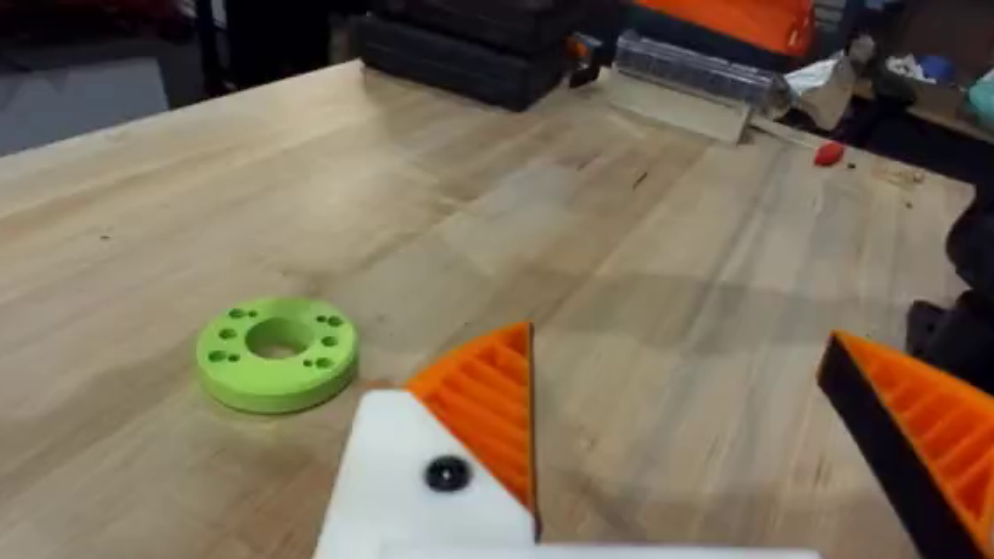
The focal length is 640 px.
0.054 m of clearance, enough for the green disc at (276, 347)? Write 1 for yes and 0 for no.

0

